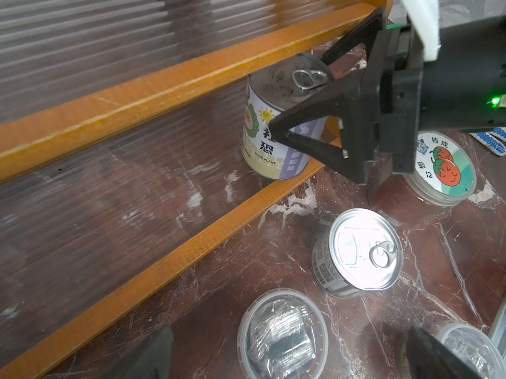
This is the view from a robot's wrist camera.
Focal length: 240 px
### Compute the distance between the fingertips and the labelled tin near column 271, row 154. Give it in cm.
About 15.2 centimetres

